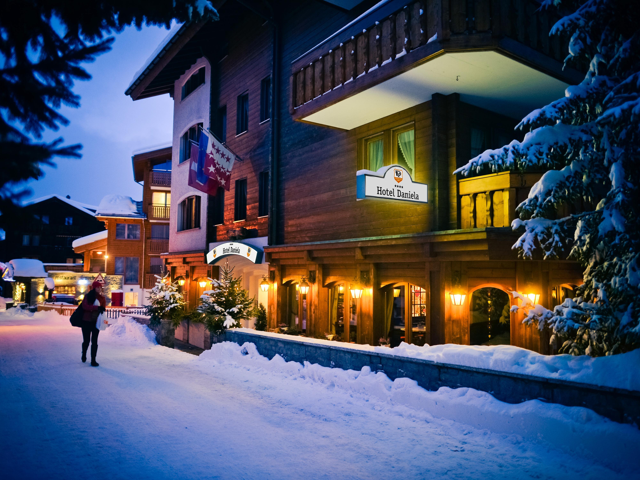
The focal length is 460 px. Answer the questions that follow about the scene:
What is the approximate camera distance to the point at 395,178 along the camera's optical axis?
1043 centimetres

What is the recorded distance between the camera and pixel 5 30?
13.0ft

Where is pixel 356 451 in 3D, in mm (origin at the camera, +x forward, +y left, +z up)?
(5900, -468, -2690)

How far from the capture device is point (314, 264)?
1496 centimetres

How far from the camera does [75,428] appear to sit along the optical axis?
6.57 m

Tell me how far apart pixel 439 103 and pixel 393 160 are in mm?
2016

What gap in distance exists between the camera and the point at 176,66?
24.1 meters

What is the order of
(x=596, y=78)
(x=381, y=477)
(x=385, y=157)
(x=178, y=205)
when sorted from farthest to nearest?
(x=178, y=205) → (x=385, y=157) → (x=596, y=78) → (x=381, y=477)

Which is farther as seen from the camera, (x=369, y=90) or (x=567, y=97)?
(x=369, y=90)

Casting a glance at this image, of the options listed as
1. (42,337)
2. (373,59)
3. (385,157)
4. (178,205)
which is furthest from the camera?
(178,205)

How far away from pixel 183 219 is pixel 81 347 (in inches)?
415

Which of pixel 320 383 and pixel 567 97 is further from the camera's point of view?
pixel 320 383

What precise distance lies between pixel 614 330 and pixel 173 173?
76.2ft

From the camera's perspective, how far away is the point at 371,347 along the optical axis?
9321 mm

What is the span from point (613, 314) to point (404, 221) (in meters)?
6.09

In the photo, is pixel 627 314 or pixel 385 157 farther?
pixel 385 157

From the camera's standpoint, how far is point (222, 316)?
1390 cm

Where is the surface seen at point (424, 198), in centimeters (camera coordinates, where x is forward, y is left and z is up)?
(1097, -249, 98)

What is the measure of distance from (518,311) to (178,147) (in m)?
20.2

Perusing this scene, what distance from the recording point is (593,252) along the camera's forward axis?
6630 millimetres

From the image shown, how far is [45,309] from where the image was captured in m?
34.0

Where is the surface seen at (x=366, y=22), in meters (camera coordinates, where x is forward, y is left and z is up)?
(10.83, -1.08, 5.10)

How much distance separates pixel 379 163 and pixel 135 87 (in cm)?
1832
